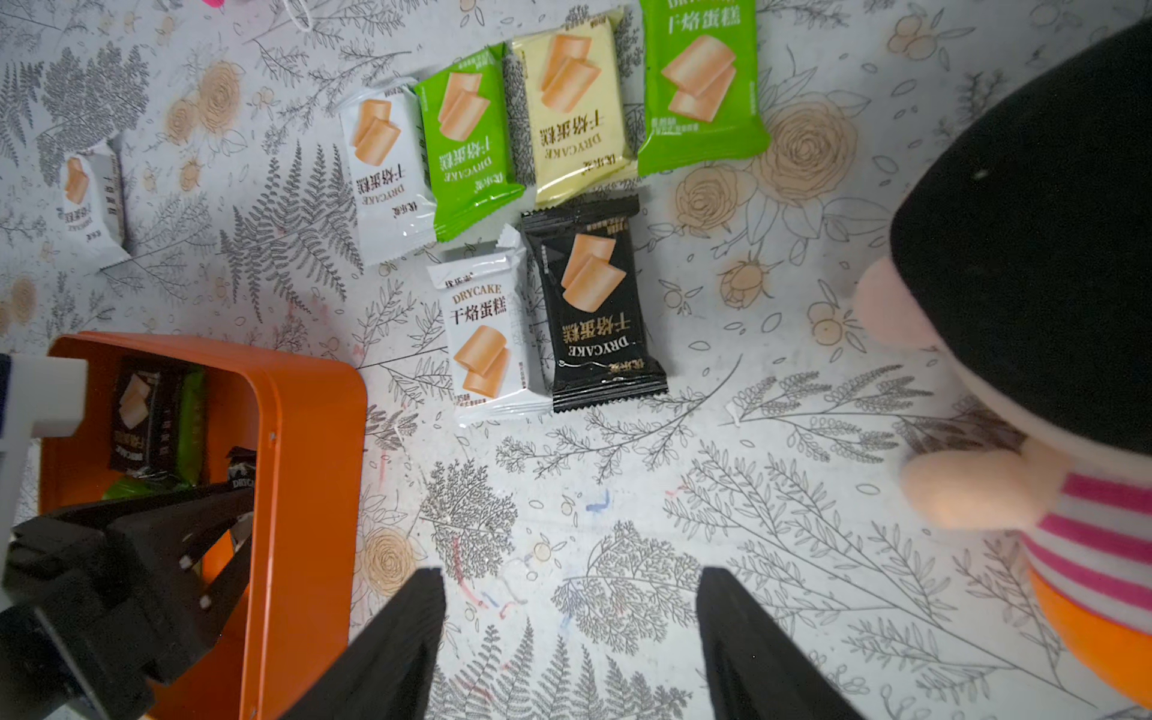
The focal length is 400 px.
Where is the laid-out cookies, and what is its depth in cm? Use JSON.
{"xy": [492, 323], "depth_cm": 19.7}
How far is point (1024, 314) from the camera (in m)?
0.093
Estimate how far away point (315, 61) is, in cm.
24.9
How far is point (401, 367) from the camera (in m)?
0.232
